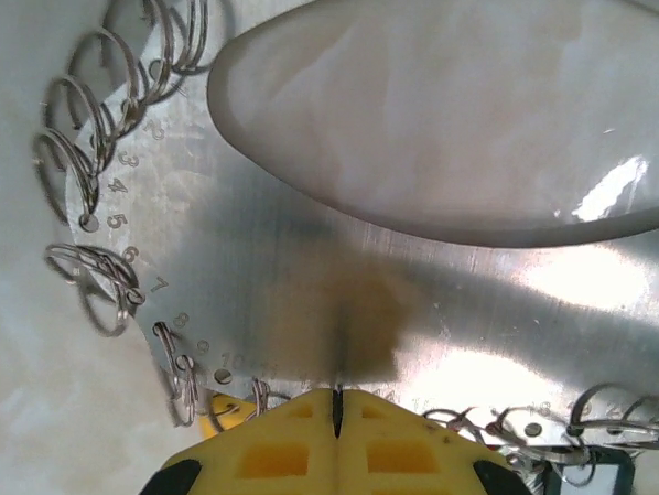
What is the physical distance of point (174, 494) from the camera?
57 mm

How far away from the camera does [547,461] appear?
115 millimetres

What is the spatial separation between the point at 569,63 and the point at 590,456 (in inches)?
3.86

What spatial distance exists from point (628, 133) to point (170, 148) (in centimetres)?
9.8

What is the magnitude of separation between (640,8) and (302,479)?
0.334ft

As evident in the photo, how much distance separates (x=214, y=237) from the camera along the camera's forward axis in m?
0.103

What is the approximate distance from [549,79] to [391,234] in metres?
0.045

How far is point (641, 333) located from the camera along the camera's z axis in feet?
0.323

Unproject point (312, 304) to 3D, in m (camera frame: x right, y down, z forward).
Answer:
(-0.004, 0.014, 0.106)

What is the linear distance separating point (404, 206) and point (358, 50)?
3.4cm

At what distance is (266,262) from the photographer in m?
0.104

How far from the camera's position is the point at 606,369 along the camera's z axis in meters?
0.102

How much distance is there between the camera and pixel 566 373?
0.103 m

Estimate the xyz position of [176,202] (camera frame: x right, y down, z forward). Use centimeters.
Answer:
(-3.6, -1.1, 10.2)

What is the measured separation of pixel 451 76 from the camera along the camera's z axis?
0.088 metres

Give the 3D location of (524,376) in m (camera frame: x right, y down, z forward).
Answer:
(0.048, 0.032, 0.104)

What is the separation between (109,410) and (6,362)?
0.032 m

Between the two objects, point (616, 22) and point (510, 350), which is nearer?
point (616, 22)

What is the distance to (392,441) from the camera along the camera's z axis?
71 millimetres

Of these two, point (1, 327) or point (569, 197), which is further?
point (1, 327)
